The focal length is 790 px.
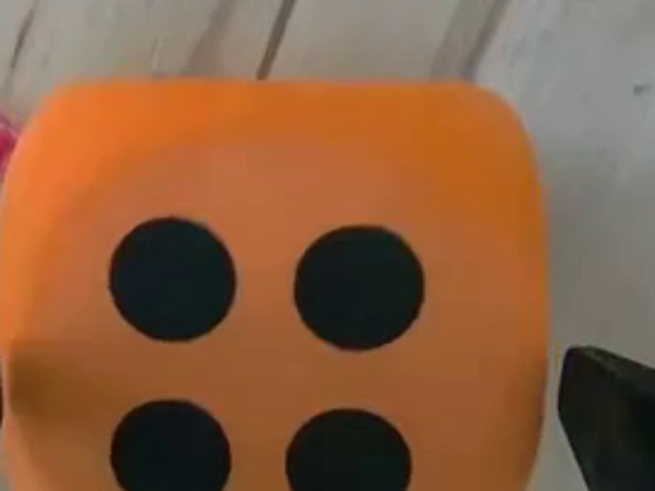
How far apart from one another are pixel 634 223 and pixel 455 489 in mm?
97

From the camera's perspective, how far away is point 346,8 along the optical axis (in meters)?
0.175

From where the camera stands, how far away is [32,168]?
108 mm

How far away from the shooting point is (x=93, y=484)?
0.111 metres

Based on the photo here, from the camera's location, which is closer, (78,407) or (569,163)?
(78,407)

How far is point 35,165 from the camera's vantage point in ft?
0.352

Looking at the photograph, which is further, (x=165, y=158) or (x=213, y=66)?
(x=213, y=66)

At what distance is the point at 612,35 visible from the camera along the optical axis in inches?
7.07

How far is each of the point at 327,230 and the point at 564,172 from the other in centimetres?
9.4

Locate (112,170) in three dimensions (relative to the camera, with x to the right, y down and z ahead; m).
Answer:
(-0.030, -0.010, 0.105)

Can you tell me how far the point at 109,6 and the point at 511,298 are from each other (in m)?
0.113

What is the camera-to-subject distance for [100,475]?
4.35 inches

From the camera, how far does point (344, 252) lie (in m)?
0.109

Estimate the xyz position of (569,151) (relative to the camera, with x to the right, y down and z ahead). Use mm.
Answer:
(53, -21, 184)

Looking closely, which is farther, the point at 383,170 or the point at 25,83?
the point at 25,83

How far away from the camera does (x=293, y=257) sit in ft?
0.356

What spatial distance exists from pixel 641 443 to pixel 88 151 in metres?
0.078

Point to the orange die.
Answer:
(267,354)
